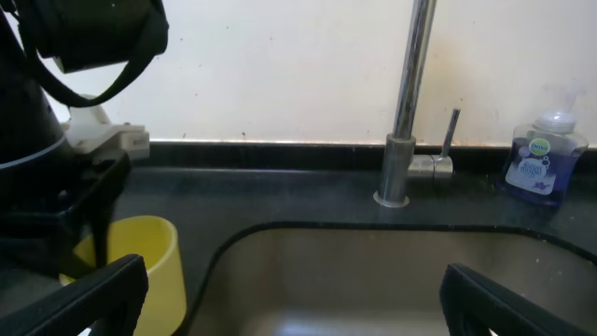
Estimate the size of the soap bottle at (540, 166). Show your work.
Physical size ≈ 12.8 cm
Edges: (530, 199), (559, 112)
Apparent size = √((559 - 530)² + (199 - 112)²) = 92 px
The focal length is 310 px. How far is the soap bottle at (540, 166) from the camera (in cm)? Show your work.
Distance = focal length × physical size / apparent size = 310 × 12.8 / 92 = 43.1 cm
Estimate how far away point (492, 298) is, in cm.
7.3
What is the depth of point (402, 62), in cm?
46.4
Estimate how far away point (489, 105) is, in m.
0.491
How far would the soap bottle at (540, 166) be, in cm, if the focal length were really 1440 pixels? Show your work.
Distance = focal length × physical size / apparent size = 1440 × 12.8 / 92 = 200.3 cm
